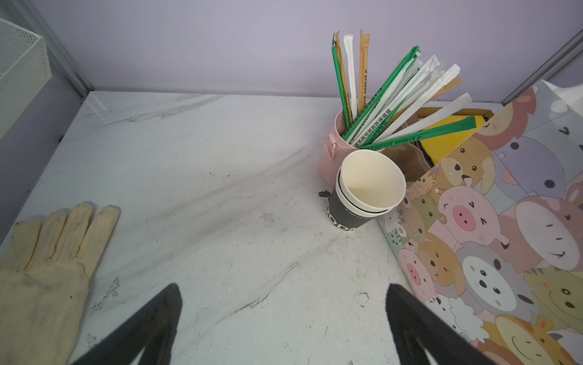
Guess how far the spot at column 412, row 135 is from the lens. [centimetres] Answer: The spot at column 412, row 135 sits about 28.5 centimetres away.
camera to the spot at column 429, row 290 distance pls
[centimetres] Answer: Maybe 28.3 centimetres.
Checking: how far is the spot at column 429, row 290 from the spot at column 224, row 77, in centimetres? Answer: Best guess: 57.2 centimetres.
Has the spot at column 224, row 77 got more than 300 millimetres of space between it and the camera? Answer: Yes.
